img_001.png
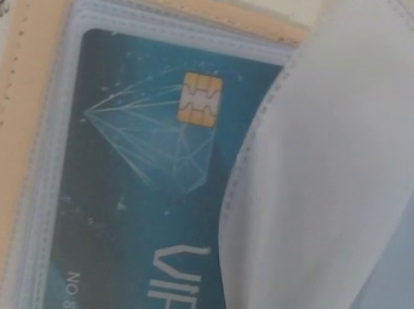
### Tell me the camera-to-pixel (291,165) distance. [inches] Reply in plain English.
Its depth is about 4.3 in.

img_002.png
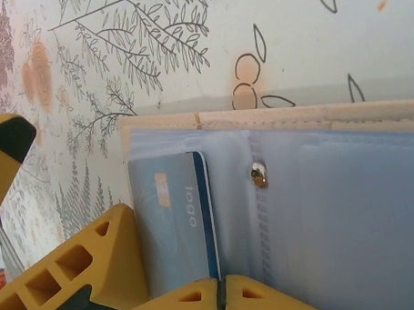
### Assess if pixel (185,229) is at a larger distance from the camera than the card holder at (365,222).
Yes.

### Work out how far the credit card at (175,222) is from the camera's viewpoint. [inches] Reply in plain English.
Looks like 4.6 in.

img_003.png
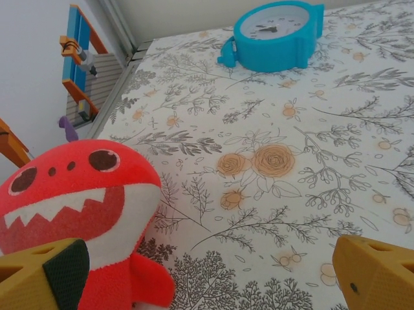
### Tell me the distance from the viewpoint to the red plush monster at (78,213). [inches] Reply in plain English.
Approximately 6.5 in.

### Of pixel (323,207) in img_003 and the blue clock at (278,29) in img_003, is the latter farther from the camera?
Yes.

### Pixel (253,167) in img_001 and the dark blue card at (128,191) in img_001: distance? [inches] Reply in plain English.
Approximately 1.2 in.

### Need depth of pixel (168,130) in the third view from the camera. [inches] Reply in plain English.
It's 12.3 in away.

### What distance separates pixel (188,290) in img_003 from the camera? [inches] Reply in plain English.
7.7 in or so.

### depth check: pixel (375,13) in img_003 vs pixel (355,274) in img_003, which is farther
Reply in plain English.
Pixel (375,13) in img_003 is further.

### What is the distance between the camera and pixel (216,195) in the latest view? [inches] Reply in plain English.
About 9.5 in.

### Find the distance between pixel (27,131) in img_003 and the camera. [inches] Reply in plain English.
I'd estimate 13.3 in.

